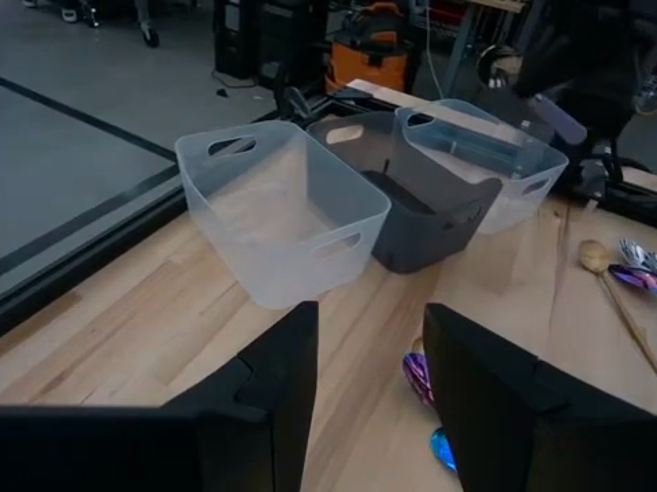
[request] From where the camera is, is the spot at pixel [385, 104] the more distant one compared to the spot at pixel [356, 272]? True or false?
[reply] True.
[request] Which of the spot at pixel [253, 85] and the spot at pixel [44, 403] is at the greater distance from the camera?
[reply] The spot at pixel [253, 85].
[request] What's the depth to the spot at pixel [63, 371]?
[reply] Approximately 0.328 metres.
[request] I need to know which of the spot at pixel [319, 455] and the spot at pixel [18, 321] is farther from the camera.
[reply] The spot at pixel [18, 321].
